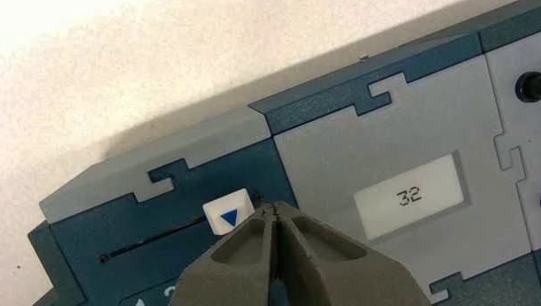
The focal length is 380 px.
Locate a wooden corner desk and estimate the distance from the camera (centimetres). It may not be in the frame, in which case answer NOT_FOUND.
NOT_FOUND

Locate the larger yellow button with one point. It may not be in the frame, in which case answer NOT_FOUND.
NOT_FOUND

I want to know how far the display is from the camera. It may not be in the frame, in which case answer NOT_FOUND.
17.6 cm

